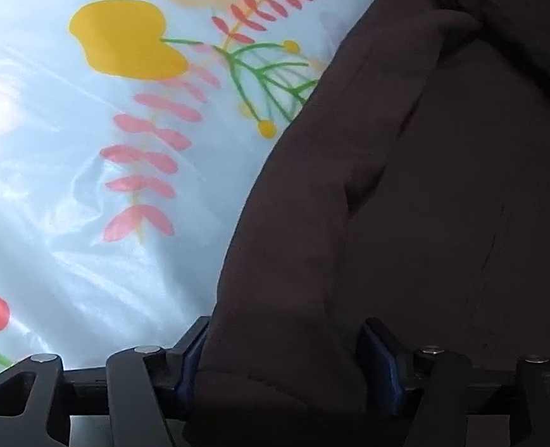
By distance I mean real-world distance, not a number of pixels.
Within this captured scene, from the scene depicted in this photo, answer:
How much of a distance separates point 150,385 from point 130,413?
1.1 centimetres

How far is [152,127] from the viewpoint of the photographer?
198 mm

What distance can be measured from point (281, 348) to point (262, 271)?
1.00 inches

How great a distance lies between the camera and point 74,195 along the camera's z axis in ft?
0.561

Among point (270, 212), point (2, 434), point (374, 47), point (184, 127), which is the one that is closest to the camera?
point (2, 434)

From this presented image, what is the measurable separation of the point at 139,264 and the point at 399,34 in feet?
0.673

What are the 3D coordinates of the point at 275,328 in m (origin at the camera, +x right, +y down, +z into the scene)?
(0.000, 0.030, 0.132)

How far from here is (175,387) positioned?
0.316 feet

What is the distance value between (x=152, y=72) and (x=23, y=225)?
96mm

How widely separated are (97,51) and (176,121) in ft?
0.177

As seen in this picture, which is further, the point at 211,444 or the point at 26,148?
the point at 26,148

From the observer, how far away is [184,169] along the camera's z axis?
196 mm

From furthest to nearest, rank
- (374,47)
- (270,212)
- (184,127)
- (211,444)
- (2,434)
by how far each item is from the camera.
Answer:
1. (374,47)
2. (184,127)
3. (270,212)
4. (211,444)
5. (2,434)

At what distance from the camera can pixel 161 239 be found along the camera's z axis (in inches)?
7.01

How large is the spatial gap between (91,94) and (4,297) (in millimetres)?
97

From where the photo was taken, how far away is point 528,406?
0.234ft

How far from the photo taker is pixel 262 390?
12.3 cm

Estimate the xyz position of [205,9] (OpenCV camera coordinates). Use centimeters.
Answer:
(-3.9, -11.9, 24.0)

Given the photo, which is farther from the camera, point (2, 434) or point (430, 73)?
point (430, 73)

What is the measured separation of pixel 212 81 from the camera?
8.79 inches

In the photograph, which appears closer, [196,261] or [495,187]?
[196,261]

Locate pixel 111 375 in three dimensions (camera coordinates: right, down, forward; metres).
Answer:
(-0.034, 0.031, 0.089)

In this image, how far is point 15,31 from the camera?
0.189 metres
